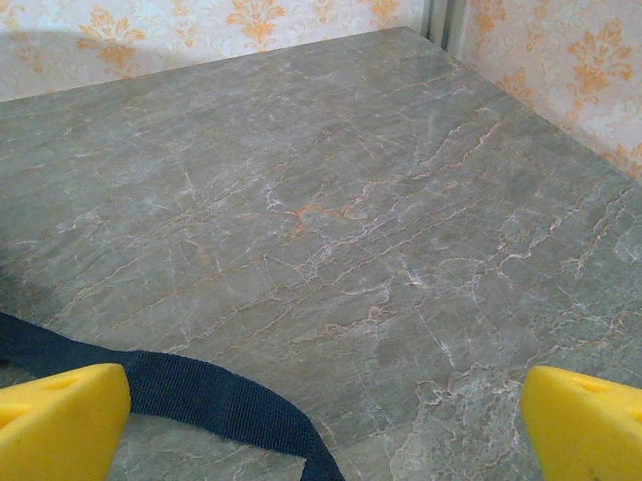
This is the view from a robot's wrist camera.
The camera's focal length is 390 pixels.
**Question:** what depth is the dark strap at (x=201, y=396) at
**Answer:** ~15.6 cm

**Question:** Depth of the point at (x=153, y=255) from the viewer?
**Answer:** ~22.5 cm

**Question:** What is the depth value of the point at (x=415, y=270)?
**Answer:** ~20.8 cm

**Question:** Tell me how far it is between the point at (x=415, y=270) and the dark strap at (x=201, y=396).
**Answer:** ~12.0 cm

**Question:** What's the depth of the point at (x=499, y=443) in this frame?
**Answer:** ~14.9 cm

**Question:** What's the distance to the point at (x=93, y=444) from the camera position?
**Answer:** ~8.1 cm

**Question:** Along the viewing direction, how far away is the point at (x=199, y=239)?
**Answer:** ~23.1 cm

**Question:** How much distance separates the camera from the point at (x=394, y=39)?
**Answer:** ~43.0 cm

